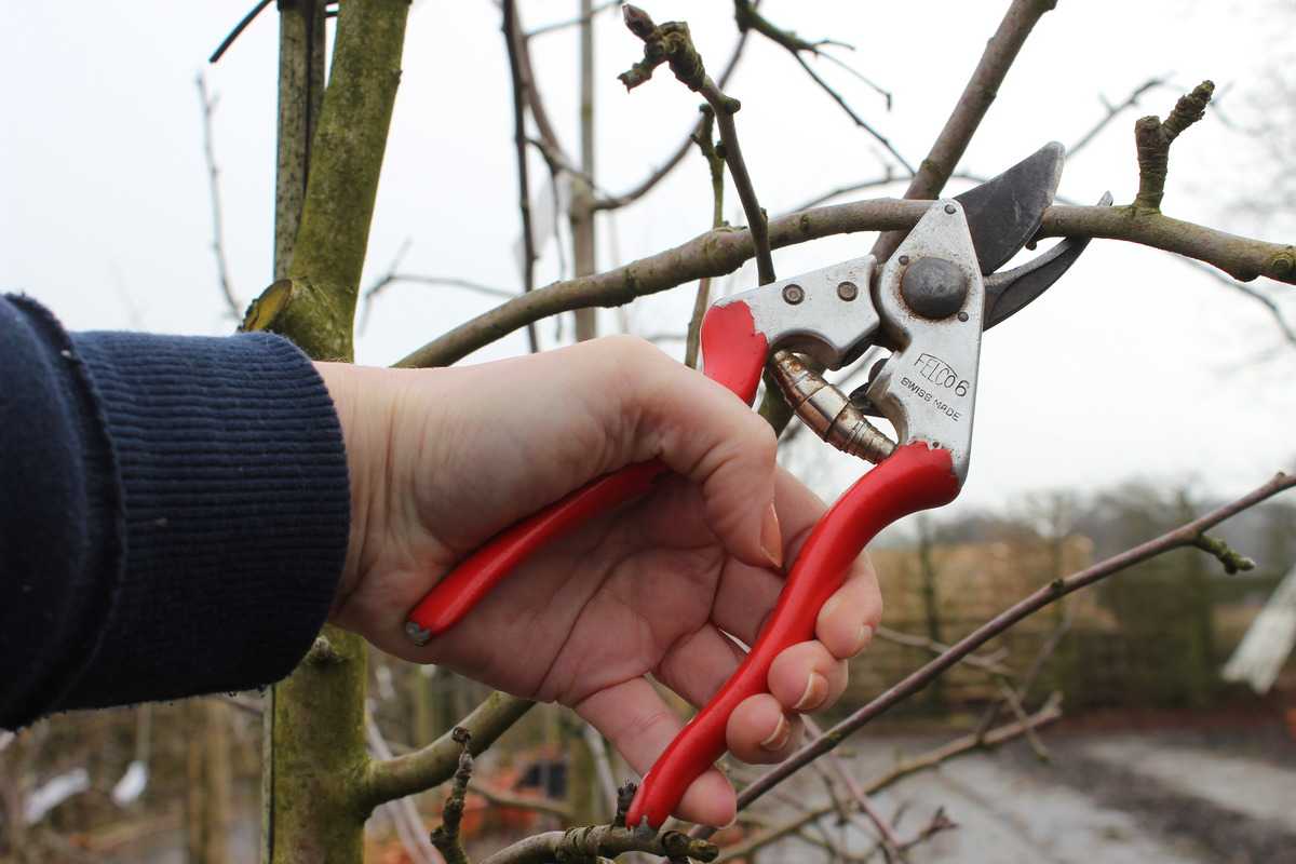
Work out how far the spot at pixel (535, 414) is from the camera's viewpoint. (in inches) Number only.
15.6
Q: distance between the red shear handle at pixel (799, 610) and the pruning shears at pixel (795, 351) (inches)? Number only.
3.1
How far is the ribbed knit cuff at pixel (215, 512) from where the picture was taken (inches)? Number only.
14.3
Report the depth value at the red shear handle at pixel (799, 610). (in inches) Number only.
15.6
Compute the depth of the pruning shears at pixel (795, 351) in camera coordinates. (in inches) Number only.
17.6
